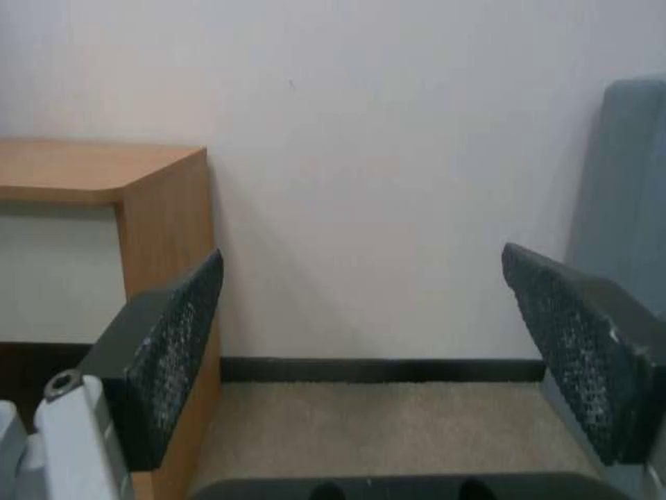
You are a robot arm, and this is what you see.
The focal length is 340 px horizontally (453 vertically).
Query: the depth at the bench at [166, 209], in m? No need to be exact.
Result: It's about 0.53 m away.
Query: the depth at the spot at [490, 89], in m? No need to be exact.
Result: It's about 0.72 m away.
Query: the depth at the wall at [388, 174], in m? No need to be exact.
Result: It's about 0.76 m away.
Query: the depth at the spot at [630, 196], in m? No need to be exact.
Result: It's about 0.65 m away.
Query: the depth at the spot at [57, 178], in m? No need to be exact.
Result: It's about 0.43 m away.
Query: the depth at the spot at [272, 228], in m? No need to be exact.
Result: It's about 0.78 m away.
